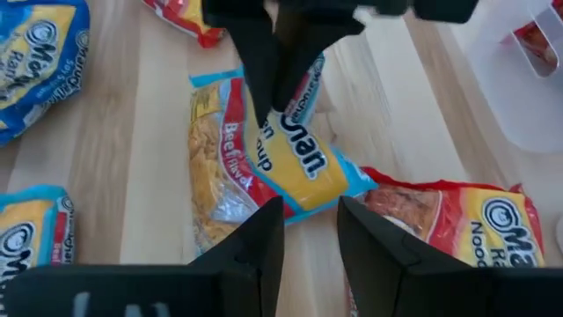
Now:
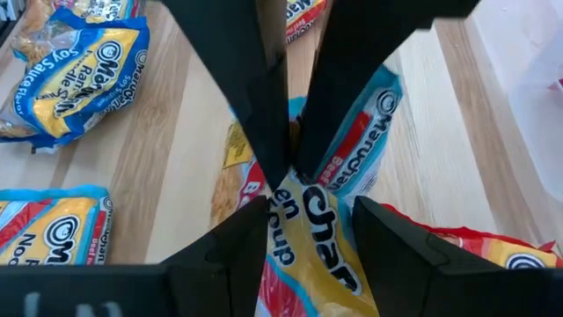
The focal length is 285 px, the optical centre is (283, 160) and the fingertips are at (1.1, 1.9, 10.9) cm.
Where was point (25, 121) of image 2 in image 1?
out of view
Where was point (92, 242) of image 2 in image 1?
[55, 248]
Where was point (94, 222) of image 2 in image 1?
[53, 226]
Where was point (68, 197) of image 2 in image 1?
[16, 203]
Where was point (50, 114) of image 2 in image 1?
out of view
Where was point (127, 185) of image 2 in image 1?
[88, 181]
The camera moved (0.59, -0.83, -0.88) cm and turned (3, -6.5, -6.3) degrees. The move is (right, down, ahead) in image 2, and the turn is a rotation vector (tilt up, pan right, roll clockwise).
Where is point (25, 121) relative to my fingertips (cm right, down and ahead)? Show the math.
In image 1: out of view, so can't triangulate
Depth ≈ 22.6 cm
Right of the camera ≈ -20.8 cm
Down from the camera ≈ -3.1 cm
Offset = (right, down, depth) - fingertips = (-20.8, -3.1, 22.6) - (1.1, 1.9, 10.9) = (-21.9, -5.0, 11.7) cm
Between the fingers? no
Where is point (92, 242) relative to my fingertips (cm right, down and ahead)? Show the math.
In image 1: (55, 248)
Lens distortion: small
With the camera's turn undone = (55, 248) rotated by (-3, 6.5, 6.3) degrees = (93, 234)
Shift in y = 234 - 242 = -8 px, too small to triangulate
Depth ≈ 19.6 cm
Right of the camera ≈ -13.3 cm
Down from the camera ≈ 5.7 cm
Offset = (right, down, depth) - fingertips = (-13.3, 5.7, 19.6) - (1.1, 1.9, 10.9) = (-14.4, 3.8, 8.7) cm
Between the fingers? no
